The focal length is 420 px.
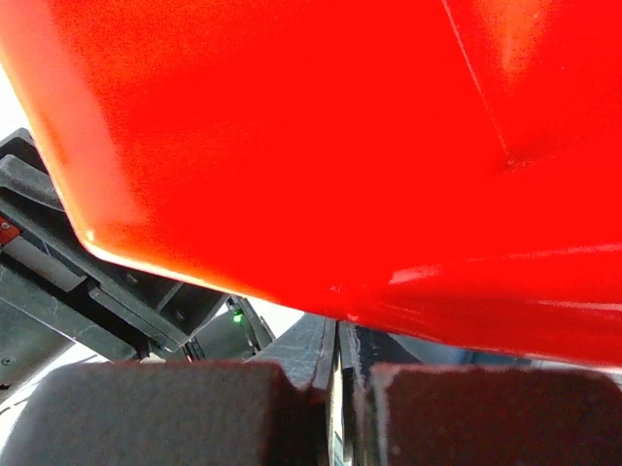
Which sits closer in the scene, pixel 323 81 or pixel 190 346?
pixel 323 81

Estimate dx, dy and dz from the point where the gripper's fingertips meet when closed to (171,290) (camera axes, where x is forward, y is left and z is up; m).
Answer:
(0.039, 0.071, -0.005)

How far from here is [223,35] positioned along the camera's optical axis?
81 mm

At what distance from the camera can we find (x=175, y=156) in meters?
0.078

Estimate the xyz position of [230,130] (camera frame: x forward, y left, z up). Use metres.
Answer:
(0.082, 0.015, 0.020)

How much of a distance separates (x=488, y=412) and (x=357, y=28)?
83 mm

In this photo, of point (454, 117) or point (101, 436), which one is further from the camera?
point (454, 117)

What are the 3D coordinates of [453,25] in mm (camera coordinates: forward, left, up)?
(93, -32, 47)

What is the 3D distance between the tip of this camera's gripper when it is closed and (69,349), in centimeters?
12.4

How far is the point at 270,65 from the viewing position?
0.085 meters

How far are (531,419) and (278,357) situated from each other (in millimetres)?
55

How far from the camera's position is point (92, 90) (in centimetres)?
7.1

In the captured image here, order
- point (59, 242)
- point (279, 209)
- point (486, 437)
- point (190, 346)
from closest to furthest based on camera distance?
1. point (486, 437)
2. point (279, 209)
3. point (59, 242)
4. point (190, 346)

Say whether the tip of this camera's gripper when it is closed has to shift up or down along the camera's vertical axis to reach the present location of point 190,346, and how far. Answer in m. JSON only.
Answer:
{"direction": "down", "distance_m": 0.102}

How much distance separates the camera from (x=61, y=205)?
5.96 inches

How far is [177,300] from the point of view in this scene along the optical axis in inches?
7.78

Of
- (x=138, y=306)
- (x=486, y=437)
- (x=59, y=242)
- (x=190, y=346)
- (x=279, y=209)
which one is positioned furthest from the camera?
(x=190, y=346)

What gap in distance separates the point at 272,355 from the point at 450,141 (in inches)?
2.36

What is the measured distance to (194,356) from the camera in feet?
1.496

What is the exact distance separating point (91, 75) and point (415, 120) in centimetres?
6.3

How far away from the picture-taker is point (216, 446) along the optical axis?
0.099ft

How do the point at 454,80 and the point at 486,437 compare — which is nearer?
the point at 486,437

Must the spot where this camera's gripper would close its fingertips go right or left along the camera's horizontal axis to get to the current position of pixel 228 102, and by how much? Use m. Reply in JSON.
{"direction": "left", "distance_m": 0.026}

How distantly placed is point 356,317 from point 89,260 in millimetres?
117

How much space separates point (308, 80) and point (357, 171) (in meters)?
0.021

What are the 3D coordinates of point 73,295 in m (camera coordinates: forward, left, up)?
(0.170, 0.092, -0.025)

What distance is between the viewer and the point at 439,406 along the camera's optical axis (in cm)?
3.1
